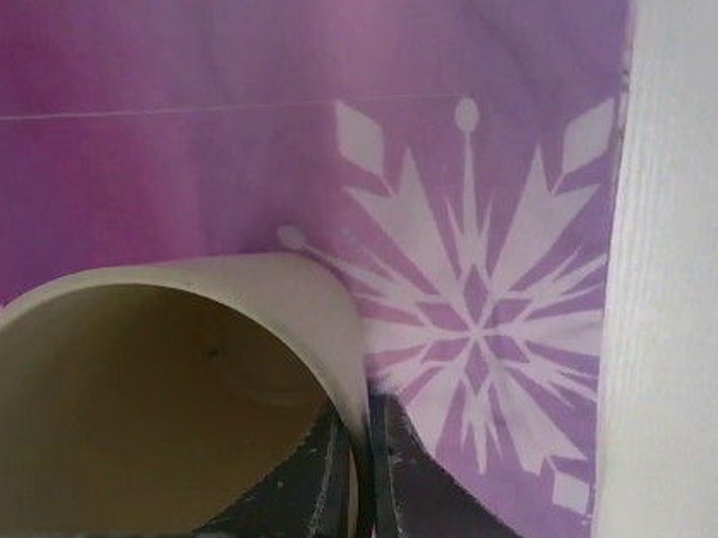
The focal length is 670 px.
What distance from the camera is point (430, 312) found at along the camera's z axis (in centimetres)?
25.7

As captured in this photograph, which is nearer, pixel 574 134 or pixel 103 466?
pixel 103 466

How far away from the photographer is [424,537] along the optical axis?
7.3 centimetres

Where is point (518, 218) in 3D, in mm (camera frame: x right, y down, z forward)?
(58, -18, 242)

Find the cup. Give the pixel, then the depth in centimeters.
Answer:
(125, 394), 18.7 centimeters

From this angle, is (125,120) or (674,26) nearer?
(674,26)

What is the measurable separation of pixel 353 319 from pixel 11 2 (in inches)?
6.15

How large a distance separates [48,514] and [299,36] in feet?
0.529

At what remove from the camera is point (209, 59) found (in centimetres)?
23.1

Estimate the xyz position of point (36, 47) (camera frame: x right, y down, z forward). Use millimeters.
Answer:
(-109, -75, 234)

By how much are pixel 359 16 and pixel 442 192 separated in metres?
0.065

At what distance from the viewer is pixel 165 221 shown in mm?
252

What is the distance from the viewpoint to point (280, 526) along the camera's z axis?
0.077 m

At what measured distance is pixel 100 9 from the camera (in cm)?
22.8

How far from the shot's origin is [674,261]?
0.245 meters

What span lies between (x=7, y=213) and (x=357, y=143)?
133mm

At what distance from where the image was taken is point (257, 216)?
24.8 cm

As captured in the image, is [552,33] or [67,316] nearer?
[67,316]
